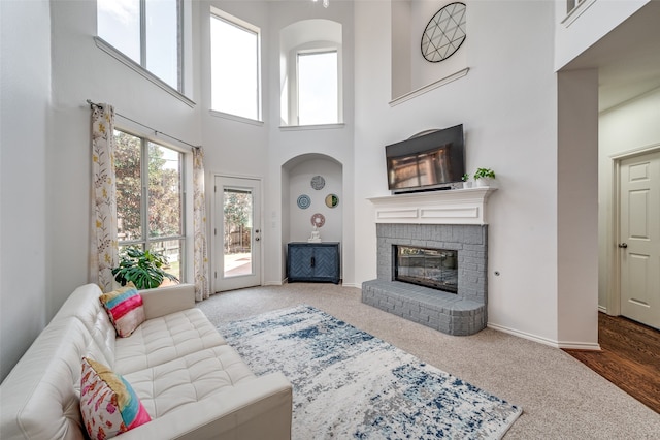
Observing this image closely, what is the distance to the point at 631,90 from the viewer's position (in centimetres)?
287

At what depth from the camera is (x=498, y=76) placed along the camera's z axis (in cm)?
296

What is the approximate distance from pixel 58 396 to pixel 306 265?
425 centimetres

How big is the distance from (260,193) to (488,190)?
357 centimetres

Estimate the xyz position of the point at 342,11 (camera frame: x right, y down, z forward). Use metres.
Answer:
(0.23, -3.70, 4.84)

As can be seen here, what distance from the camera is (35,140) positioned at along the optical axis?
5.99ft

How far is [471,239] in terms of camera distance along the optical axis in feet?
10.2

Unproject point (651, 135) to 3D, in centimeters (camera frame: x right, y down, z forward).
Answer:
(339, -89, 287)

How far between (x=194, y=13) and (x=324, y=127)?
8.38ft

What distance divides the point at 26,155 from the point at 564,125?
4151mm

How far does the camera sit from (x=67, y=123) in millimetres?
2340

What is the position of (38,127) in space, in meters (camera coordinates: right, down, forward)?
(-2.02, -0.64, 1.88)

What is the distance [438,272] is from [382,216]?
114 cm

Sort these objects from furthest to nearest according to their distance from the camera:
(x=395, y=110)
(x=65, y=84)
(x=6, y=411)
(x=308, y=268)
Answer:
(x=308, y=268), (x=395, y=110), (x=65, y=84), (x=6, y=411)

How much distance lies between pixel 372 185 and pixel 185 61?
135 inches

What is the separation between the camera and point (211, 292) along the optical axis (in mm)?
4371

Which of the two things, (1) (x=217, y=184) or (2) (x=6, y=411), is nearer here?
(2) (x=6, y=411)

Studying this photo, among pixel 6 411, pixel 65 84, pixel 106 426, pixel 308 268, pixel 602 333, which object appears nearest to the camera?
pixel 6 411

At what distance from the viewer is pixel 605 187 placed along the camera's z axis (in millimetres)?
3314

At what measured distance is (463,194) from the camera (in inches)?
122

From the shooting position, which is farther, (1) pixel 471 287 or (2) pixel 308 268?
(2) pixel 308 268

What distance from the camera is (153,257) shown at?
118 inches

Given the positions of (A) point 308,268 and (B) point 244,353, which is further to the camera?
(A) point 308,268
